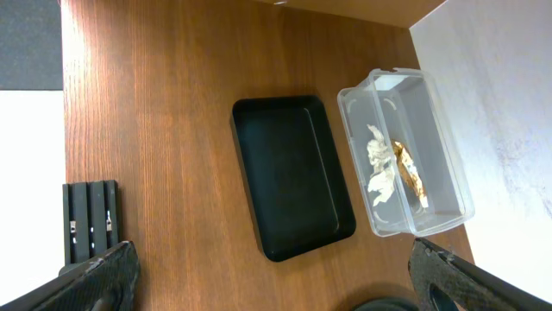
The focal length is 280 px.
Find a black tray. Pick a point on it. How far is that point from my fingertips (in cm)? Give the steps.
Where the fingertips would meet: at (274, 255), depth ≈ 9.5 cm
Black tray: at (297, 193), depth ≈ 51.1 cm
Forward = object depth - fingertip depth = 51.1 - 9.5 = 41.6 cm
Right of the fingertips ≈ 3.9 cm
Down from the fingertips ≈ 3.5 cm
Straight-line distance = √(forward² + right² + down²) = √(41.6² + 3.9² + 3.5²) = 41.9 cm
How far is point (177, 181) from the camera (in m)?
0.432
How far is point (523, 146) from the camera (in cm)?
56.9
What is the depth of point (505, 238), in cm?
61.2
